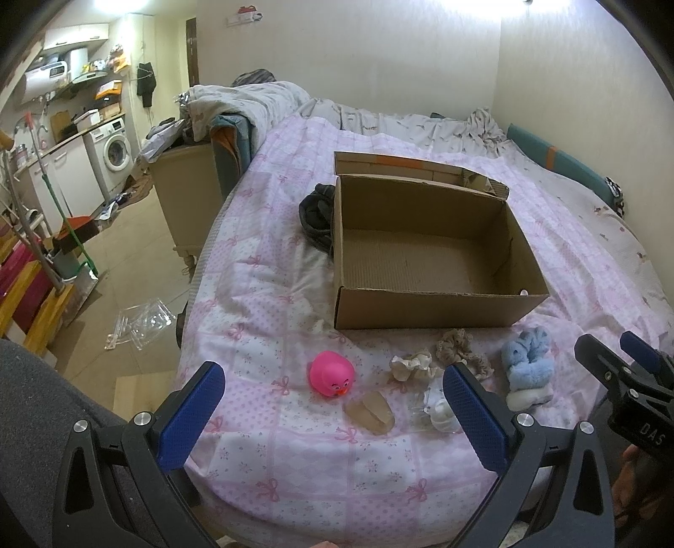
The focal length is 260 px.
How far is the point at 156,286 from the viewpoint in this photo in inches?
40.83

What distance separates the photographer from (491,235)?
1.299 feet

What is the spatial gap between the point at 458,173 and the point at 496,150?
990mm

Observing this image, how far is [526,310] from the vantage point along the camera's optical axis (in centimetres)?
28.8

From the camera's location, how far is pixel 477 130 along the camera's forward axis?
1268 mm

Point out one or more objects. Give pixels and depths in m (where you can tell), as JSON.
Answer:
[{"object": "bedside cabinet", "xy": [185, 194], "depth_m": 0.804}, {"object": "pink rubber duck", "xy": [331, 374], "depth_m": 0.238}, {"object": "floor", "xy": [139, 278], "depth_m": 1.071}, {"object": "cream scrunchie", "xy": [410, 366], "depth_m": 0.239}, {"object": "washing machine", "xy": [112, 150]}, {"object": "beige lace scrunchie", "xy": [461, 350]}]

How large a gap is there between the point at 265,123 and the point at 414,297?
63.7 centimetres

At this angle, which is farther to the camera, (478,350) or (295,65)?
(295,65)

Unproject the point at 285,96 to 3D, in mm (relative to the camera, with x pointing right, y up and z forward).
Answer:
(-222, 867, 935)

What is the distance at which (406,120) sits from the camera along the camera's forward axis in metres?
1.20

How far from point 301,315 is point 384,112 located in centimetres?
171.2

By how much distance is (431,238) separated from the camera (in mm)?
426

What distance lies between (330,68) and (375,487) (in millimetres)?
1899

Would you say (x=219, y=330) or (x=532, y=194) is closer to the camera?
(x=219, y=330)

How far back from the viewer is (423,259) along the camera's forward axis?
400mm

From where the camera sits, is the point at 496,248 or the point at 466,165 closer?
the point at 496,248

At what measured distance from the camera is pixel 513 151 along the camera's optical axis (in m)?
1.10

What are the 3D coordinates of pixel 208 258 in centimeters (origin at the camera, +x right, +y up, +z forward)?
(-22.4, 5.0, 42.2)
